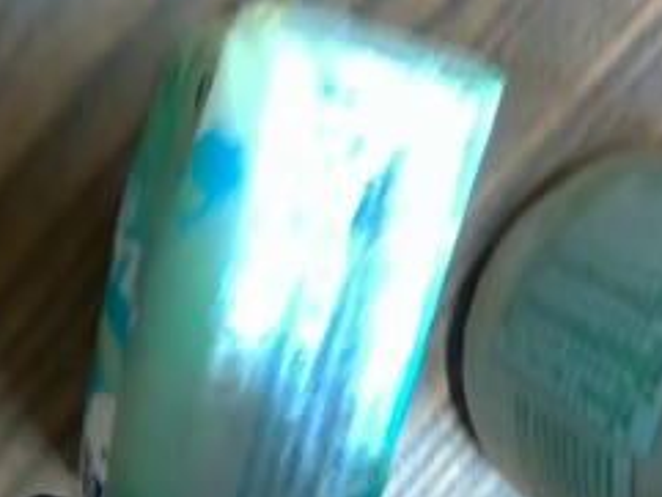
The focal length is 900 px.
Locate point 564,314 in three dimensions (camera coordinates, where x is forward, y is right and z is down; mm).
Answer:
(125, 31, 9)

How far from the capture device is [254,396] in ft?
0.262

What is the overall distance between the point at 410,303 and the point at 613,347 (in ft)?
0.142

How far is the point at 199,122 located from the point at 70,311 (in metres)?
0.067

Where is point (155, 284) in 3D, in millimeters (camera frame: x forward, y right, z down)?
(80, -16, 3)

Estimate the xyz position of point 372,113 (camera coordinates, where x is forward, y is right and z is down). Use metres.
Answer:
(0.075, 0.003, -0.011)

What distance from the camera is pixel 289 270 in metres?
0.077

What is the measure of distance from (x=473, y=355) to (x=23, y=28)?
85mm

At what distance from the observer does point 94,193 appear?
0.128 m

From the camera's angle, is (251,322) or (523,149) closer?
(251,322)

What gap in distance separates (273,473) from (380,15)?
78 millimetres

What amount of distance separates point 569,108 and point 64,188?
82mm

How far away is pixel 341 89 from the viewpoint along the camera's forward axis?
0.073 metres

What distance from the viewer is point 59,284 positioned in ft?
0.424

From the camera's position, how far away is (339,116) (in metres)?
0.074

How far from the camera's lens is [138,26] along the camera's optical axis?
4.89 inches

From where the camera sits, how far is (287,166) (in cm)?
7.4

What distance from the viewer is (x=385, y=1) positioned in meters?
0.135
